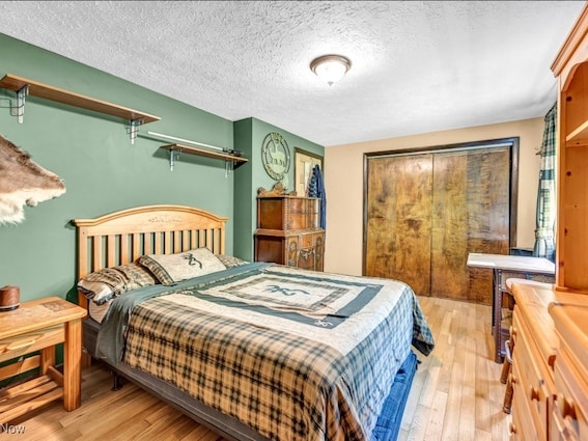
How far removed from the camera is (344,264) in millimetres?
4806

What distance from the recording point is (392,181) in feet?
14.2

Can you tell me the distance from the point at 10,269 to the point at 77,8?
1.71 metres

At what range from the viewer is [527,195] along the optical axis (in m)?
3.42

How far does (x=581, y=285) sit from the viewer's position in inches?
45.1

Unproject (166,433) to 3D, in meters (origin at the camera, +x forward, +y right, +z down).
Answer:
(1.60, -0.73, 1.21)

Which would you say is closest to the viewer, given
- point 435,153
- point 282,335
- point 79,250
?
point 282,335

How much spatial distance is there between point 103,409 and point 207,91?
2.59 m

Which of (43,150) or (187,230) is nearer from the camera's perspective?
(43,150)

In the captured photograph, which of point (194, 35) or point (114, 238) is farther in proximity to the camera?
point (114, 238)

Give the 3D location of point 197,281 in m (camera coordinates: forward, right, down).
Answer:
(2.30, -0.79, 0.50)

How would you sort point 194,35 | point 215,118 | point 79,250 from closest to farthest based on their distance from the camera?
point 194,35 → point 79,250 → point 215,118

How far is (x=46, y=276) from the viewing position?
2.08 m

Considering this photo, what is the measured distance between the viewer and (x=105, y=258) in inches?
92.6

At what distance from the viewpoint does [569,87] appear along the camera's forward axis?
3.87ft

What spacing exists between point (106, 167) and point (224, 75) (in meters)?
1.27

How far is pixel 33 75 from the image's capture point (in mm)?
2002

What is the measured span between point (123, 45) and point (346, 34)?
1.51 meters

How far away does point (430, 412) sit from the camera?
5.71 feet

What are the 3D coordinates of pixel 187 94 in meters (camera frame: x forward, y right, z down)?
(2.75, -1.05, -1.23)

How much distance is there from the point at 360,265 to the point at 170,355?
11.6ft

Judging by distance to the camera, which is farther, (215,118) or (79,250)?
(215,118)

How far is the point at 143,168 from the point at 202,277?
119cm
